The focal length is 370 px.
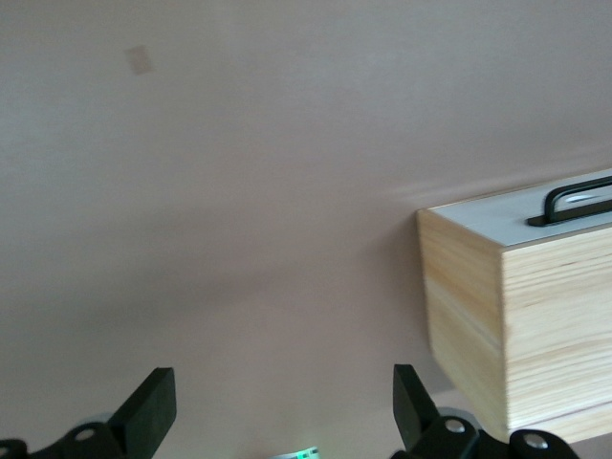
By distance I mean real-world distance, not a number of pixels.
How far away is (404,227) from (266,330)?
261mm

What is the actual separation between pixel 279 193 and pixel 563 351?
38.1 centimetres

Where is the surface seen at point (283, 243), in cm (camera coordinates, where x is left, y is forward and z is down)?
(3.6, 53.2, 1.4)

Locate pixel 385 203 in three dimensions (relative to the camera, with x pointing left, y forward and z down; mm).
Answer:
(-111, 535, -44)

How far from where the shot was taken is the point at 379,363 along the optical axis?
2.000ft

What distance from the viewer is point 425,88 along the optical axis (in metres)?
0.50

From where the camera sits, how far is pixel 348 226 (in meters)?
0.54

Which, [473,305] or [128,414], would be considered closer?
[128,414]

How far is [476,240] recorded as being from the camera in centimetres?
39.5

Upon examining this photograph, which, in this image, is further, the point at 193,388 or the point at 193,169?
the point at 193,388

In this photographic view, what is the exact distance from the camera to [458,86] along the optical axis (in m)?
0.50

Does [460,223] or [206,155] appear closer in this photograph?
[460,223]

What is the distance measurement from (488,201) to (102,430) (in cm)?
52.9

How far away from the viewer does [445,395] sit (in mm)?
644

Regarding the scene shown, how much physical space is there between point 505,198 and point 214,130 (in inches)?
15.99

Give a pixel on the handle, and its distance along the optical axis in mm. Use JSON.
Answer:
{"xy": [574, 212], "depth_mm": 396}

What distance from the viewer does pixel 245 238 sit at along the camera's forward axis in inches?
20.60

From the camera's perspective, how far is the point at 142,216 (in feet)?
1.63
